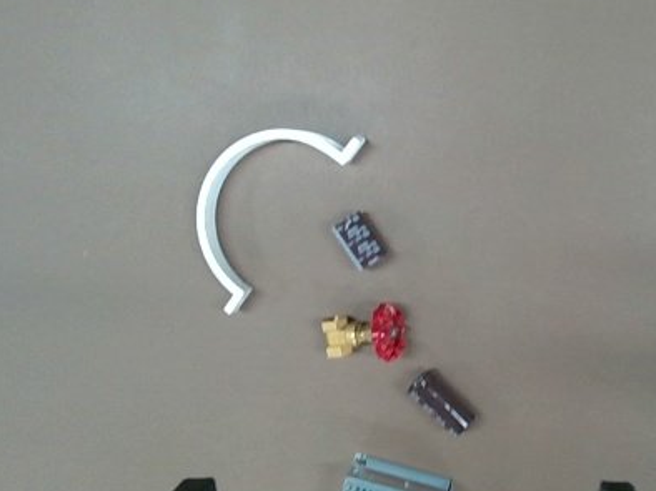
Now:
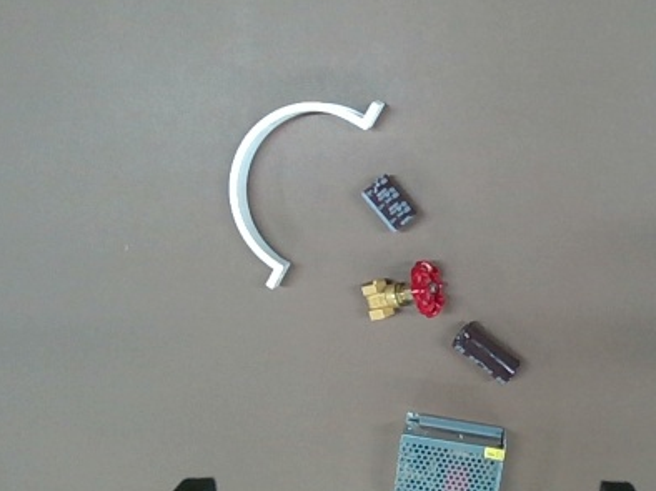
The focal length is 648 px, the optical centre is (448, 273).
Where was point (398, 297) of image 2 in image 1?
[358, 336]
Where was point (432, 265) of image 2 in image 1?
[396, 308]
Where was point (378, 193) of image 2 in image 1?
[349, 230]
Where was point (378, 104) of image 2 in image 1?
[359, 139]
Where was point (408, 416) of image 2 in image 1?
[356, 457]
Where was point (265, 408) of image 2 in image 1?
[209, 434]
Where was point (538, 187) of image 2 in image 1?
[512, 241]
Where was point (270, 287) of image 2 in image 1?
[228, 311]
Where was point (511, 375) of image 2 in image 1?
[465, 428]
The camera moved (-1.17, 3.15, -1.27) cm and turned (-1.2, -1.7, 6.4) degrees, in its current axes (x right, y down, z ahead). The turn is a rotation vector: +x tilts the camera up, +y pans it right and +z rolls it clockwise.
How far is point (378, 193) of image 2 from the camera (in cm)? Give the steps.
In image 1: (349, 230)
Lens distortion: small
With the camera's turn undone = (349, 230) rotated by (1.2, 1.7, -6.4) degrees = (364, 227)
Parallax in y = 227 − 193 = 34 px
Pixels from centre = 227 − 273 = -46 px
Depth = (focal length × move down − pixels from centre × move ahead) ÷ parallax = (648 × 3.15 − (-46) × (-1.27)) ÷ 34 = (2041.2 − 58.42) ÷ 34 = 1982.78 ÷ 34 = 58.3 cm
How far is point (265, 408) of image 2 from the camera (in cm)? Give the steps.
In image 1: (209, 434)
Lens distortion: small
With the camera's turn undone = (209, 434) rotated by (1.2, 1.7, -6.4) degrees = (250, 442)
Parallax in y = 442 − 408 = 34 px
Pixels from centre = 442 − 273 = 169 px
Depth = (focal length × move down − pixels from centre × move ahead) ÷ parallax = (648 × 3.15 − 169 × (-1.27)) ÷ 34 = (2041.2 − (-214.63)) ÷ 34 = 2255.83 ÷ 34 = 66.3 cm
